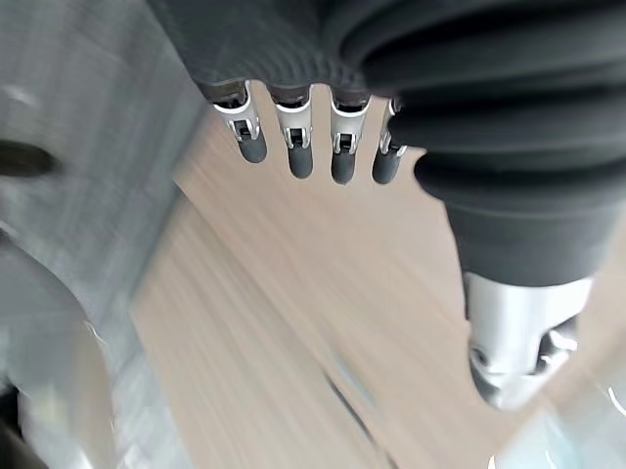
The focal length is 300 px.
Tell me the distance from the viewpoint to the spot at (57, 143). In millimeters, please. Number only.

595

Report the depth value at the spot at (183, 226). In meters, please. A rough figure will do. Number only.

0.86

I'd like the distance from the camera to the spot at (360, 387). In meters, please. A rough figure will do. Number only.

0.50

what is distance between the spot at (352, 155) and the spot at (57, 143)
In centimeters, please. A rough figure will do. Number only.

70

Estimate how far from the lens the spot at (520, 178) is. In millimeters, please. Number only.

57

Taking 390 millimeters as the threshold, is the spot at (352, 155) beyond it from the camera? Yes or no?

no

